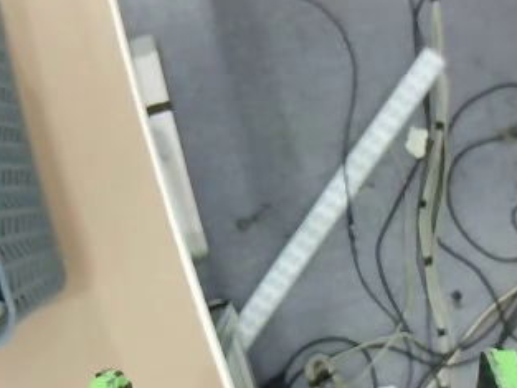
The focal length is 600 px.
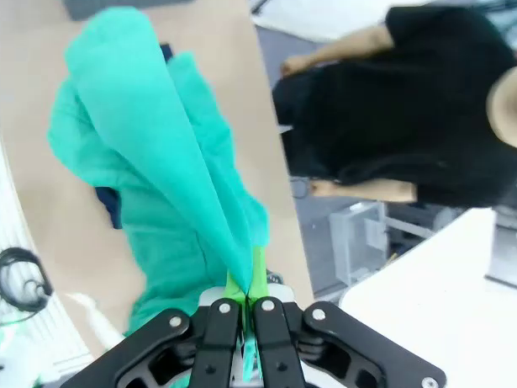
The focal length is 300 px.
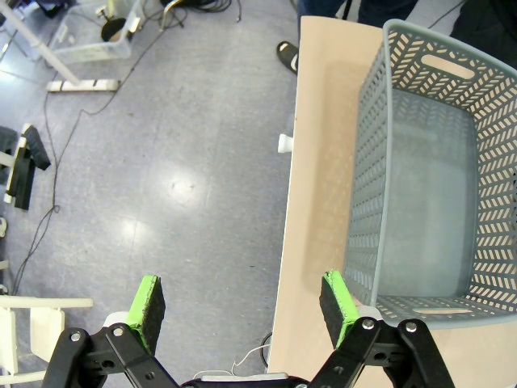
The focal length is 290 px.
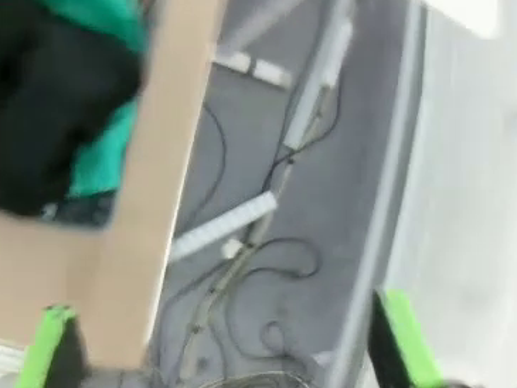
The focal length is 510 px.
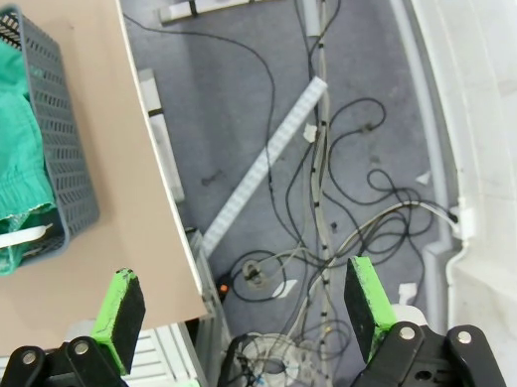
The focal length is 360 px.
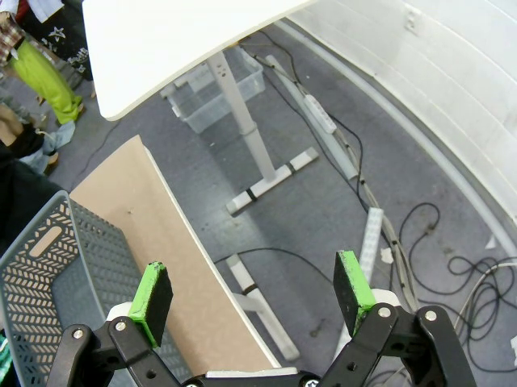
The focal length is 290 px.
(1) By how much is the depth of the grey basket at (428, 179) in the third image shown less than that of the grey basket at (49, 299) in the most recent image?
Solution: 0.06 m.
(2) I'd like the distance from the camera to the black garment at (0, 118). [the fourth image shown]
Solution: 0.37 m.
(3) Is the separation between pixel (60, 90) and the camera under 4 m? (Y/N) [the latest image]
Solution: Y.
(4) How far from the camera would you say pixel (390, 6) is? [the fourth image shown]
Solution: 1.93 m.
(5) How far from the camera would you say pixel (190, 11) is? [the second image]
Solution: 0.58 m.
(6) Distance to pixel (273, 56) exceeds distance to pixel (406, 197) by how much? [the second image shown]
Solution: 0.95 m.
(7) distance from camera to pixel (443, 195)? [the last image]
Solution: 1.16 m.
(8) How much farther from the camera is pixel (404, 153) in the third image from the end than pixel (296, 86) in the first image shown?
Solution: 0.48 m.
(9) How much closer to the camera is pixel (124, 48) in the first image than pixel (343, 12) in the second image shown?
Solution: 0.99 m.
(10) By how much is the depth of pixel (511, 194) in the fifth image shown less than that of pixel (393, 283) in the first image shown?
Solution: 0.33 m.
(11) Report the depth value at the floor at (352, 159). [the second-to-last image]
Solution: 1.39 m.
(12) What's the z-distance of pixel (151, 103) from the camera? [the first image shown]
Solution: 1.37 m.
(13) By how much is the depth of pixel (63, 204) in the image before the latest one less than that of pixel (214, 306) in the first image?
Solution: 0.99 m.
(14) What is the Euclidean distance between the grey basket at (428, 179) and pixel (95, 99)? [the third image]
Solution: 1.47 m.
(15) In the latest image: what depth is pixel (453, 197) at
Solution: 1.14 m.
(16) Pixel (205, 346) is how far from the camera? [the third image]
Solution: 1.07 m.
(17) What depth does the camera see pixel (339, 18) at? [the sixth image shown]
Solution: 1.28 m.
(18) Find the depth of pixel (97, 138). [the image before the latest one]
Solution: 0.45 m.
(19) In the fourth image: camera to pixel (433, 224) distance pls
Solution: 1.62 m.
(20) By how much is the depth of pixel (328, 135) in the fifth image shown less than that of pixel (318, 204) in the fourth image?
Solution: 0.38 m.
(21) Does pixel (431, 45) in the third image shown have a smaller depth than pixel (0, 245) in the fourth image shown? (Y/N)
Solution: Y.
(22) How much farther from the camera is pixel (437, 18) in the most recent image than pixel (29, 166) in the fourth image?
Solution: 0.35 m.
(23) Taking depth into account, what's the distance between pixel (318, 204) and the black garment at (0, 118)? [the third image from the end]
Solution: 1.44 m.
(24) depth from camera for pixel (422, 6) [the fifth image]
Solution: 1.21 m.
